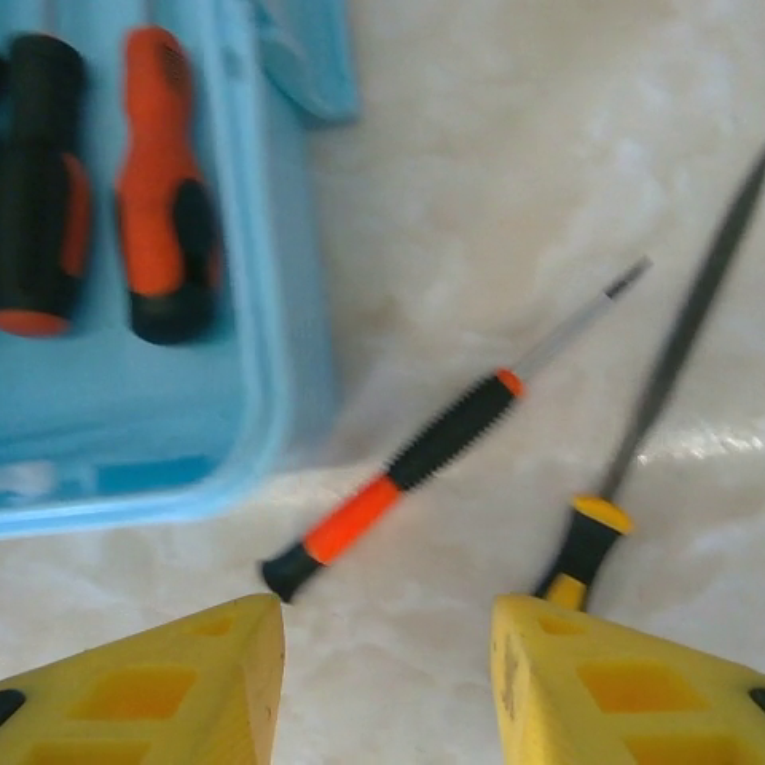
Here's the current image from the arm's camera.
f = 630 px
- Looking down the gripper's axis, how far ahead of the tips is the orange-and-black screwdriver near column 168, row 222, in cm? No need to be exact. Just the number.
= 11
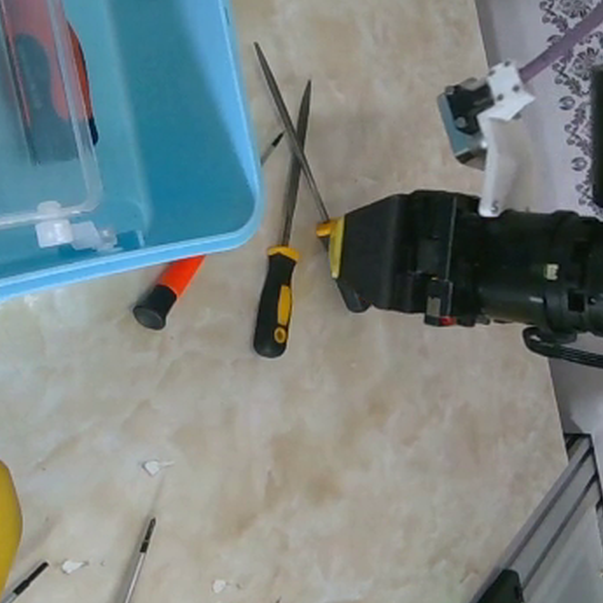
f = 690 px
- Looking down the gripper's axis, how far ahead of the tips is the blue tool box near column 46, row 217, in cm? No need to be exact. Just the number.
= 10
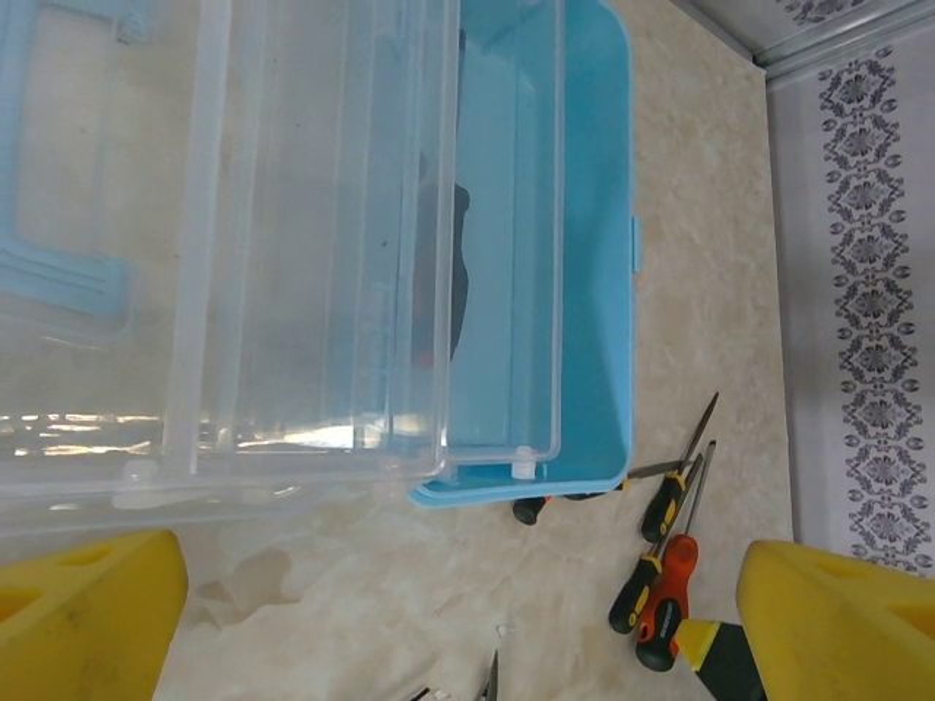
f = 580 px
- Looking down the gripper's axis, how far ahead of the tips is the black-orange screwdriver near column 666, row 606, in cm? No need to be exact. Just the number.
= 22
